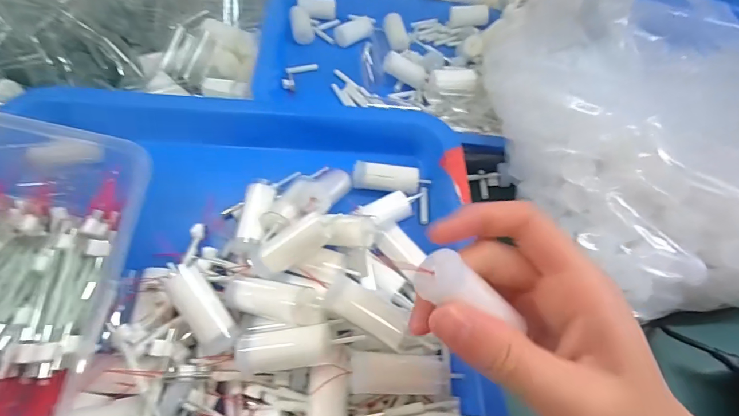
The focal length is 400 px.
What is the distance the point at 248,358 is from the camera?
20.8 centimetres

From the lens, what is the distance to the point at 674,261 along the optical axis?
9.62 inches

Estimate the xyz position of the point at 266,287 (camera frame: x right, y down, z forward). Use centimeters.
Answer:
(-5.9, 4.5, 22.8)

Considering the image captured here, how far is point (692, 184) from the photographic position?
245 mm

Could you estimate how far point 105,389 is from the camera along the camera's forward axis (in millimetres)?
206

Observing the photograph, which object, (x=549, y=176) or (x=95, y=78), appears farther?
(x=95, y=78)

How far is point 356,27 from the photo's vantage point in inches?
16.42

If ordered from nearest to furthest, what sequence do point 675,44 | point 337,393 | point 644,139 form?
point 337,393 → point 644,139 → point 675,44

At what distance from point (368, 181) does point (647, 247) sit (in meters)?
0.183

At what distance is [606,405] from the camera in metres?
0.134

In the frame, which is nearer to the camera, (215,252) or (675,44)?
(215,252)

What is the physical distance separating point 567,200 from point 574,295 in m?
0.138

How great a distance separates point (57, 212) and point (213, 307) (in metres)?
0.111

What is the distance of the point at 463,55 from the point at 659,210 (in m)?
0.240

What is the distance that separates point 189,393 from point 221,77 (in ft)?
0.906

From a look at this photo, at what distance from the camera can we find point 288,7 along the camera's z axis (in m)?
0.417

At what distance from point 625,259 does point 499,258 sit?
5.16 inches

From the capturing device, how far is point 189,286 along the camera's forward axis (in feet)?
0.718

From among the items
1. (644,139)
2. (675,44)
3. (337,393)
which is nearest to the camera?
(337,393)

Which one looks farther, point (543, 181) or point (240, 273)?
point (543, 181)

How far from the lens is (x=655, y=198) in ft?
0.818

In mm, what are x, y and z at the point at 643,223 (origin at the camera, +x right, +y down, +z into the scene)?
(169, 10, 248)

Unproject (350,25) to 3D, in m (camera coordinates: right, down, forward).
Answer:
(-0.020, -0.188, 0.415)
